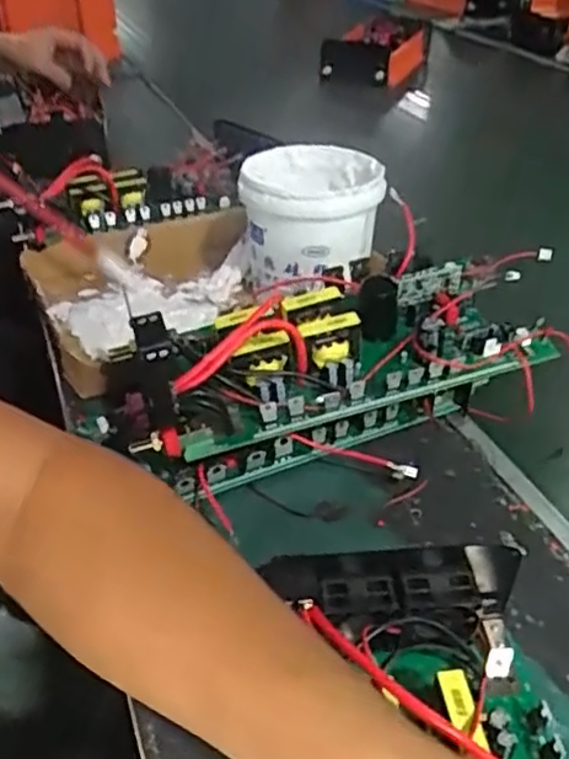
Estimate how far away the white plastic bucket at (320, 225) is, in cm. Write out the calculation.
Edge pixels: (237, 191), (386, 191)
Physical size ≈ 13.4 cm
Apparent size = 386 - 237 = 149 px
Focal length ≈ 750 px
Distance = focal length · physical size / apparent size = 750 · 13.4 / 149 = 67.4 cm
